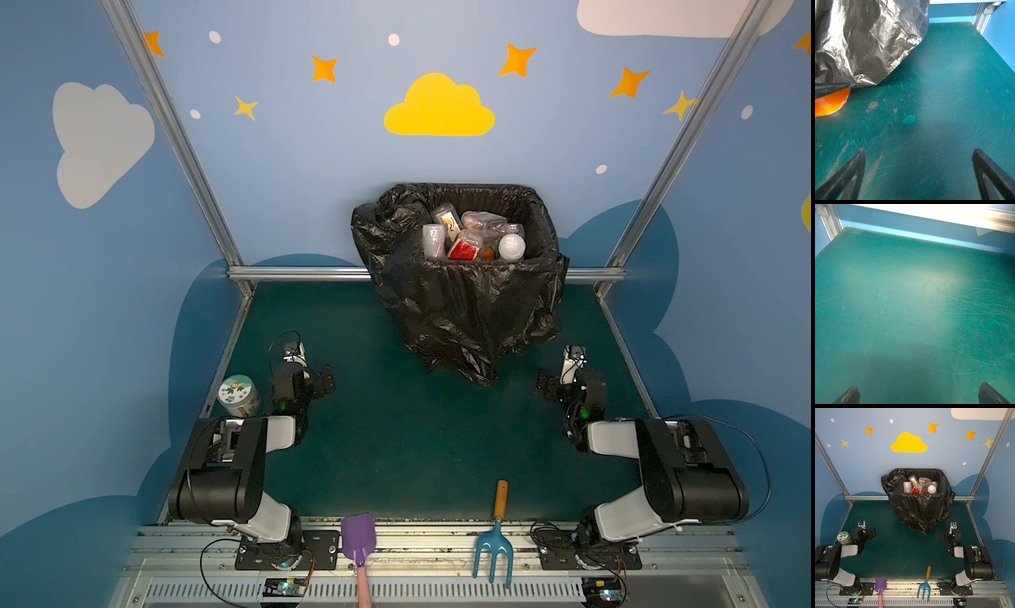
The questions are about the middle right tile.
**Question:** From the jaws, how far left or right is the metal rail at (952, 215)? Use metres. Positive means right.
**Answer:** 0.083

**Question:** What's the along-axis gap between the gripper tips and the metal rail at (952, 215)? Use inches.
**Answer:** 10.8

